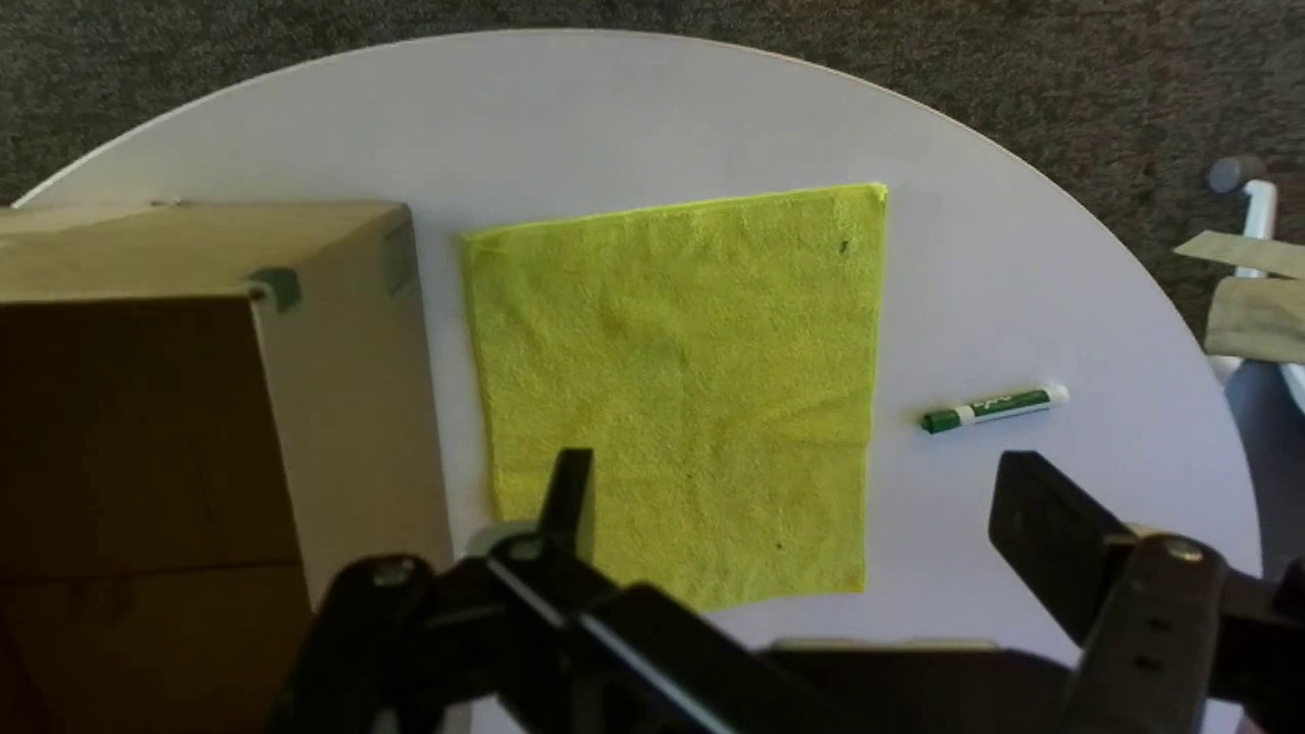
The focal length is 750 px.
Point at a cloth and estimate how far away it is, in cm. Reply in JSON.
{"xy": [684, 367], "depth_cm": 58.8}
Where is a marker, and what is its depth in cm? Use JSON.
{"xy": [995, 407], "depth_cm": 61.8}
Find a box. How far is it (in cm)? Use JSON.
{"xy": [363, 407], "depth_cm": 40.3}
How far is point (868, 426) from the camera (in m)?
0.622
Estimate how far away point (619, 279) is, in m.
0.559
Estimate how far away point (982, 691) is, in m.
0.089
